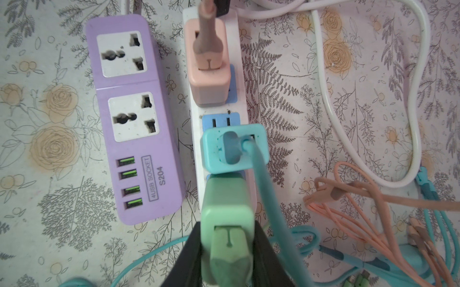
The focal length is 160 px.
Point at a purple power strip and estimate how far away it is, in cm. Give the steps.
Position in the image: (155, 184)
Endpoints: (117, 16), (154, 218)
Size in the image = √((154 − 117)² + (218 − 16)²) = 205 px
True size ≈ 15.8 cm
Distance from the camera = focal length × true size ÷ size in the image = 160 × 15.8 ÷ 205 = 12.3 cm
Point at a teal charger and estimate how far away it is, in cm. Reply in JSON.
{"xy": [224, 157], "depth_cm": 9.1}
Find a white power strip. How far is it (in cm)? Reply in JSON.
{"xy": [237, 107], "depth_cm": 14.1}
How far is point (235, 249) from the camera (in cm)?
6.8
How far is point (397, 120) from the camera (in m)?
0.208
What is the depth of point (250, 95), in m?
0.179
